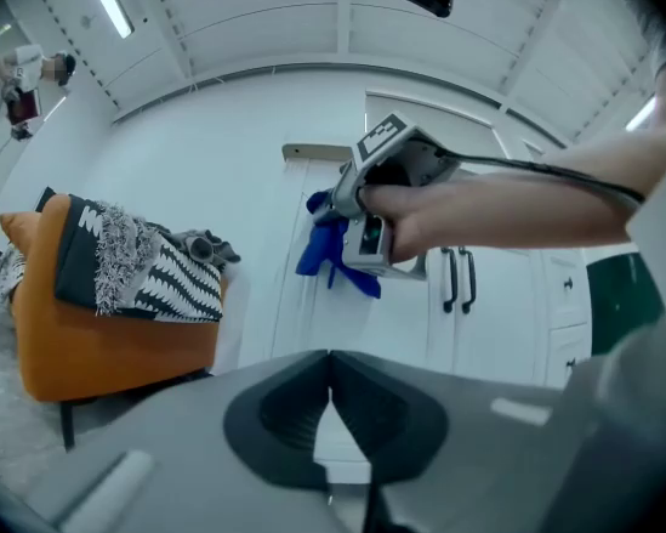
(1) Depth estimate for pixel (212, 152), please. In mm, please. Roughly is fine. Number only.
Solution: 994
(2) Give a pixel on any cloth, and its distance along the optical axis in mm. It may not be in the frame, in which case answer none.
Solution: (326, 248), 233 mm
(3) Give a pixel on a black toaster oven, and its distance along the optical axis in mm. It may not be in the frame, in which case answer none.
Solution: none
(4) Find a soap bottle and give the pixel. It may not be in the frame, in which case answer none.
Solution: none
